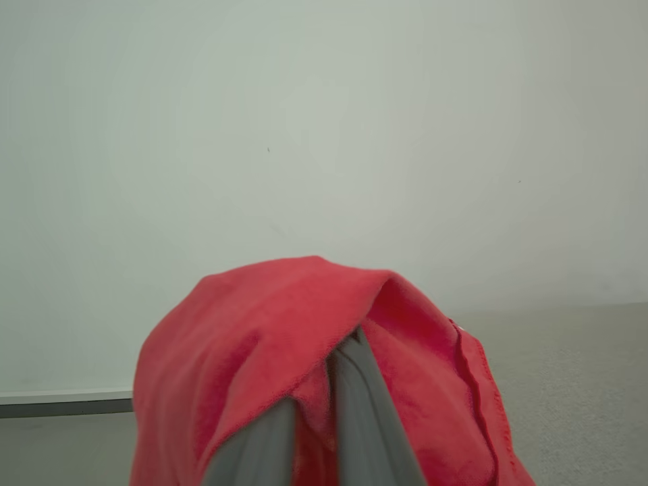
Please tell me the depth of pixel column 584, row 260 as seen from the camera. Tell me briefly. -> Around 820 mm.
Find the real distance, not the image one, between pixel column 216, row 217 and pixel column 480, row 206. Tell me briefly. -> Around 565 mm, point to point.
Distance of pixel column 480, row 206 from the lens? Answer in a sentence. -> It's 736 mm away.
Identify the one closer to the camera: pixel column 448, row 300 or pixel column 307, row 137. Answer in a sentence. -> Pixel column 307, row 137 is nearer the lens.
Along the viewing direction, how far away is pixel column 216, row 217? Tell me briefly. -> 657 mm or so.
How far from pixel column 260, row 93 is pixel column 103, row 149? Tell me briefly. -> About 299 mm.
distance pixel column 584, row 260 and pixel column 448, row 300
Tell me briefly. -> 371 mm
